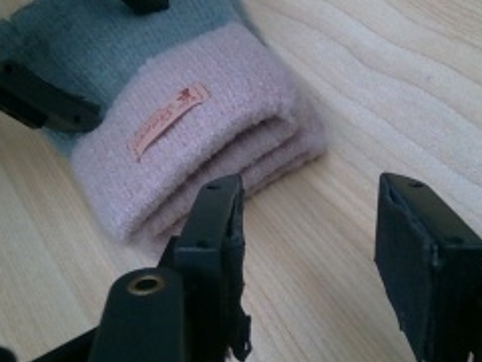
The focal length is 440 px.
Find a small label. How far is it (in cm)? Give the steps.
Position in the image: (193, 93)
Edge pixels: (131, 149), (201, 86)
Apparent size = √((201 − 131)² + (149 − 86)²) = 94 px
Physical size ≈ 3.3 cm
Depth = focal length × physical size ÷ apparent size = 440 × 3.3 ÷ 94 = 15.4 cm
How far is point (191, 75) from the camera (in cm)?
15.2
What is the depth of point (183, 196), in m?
0.148
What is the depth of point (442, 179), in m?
0.150
